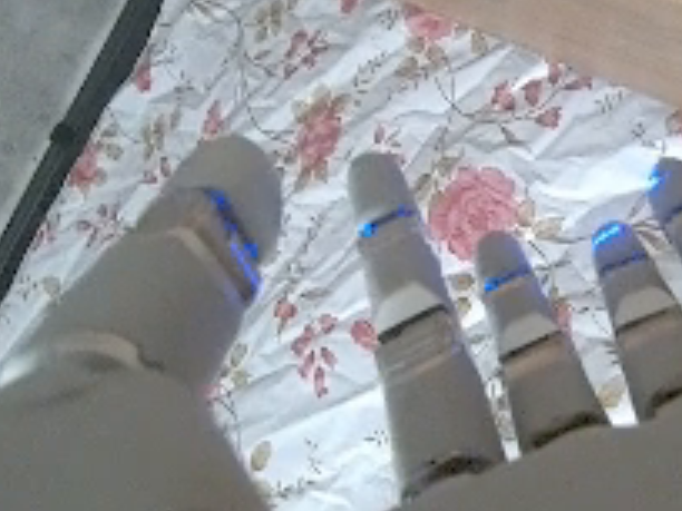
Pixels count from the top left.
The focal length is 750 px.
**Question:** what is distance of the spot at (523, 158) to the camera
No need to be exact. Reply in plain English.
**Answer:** Measured from the camera, the spot at (523, 158) is 0.61 meters away.

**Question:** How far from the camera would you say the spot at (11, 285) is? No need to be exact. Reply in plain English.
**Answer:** The z-distance from the camera to the spot at (11, 285) is 0.98 meters.

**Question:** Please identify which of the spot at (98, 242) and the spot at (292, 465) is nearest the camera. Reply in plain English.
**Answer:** Looking at the spot at (98, 242) and the spot at (292, 465), what sits nearer the lens is the spot at (292, 465).

